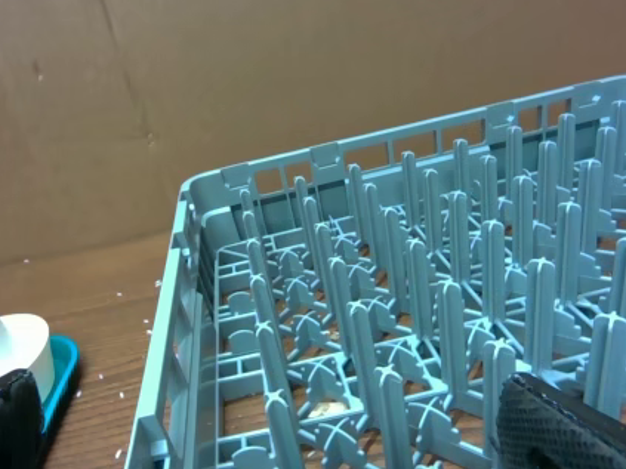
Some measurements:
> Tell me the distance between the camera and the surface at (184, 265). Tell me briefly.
Approximately 34.3 centimeters.
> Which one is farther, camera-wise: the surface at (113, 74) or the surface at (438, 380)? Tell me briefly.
The surface at (113, 74) is further away.
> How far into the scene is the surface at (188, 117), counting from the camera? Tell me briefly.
The surface at (188, 117) sits about 56.8 centimeters away.
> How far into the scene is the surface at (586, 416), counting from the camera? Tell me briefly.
7.8 centimeters.
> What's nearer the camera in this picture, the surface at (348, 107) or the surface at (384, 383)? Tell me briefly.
The nearer one is the surface at (384, 383).
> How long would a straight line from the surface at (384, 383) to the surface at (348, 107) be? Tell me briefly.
Straight line: 42.7 centimeters.
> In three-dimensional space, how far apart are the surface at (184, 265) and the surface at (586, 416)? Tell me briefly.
Close to 29.8 centimeters.
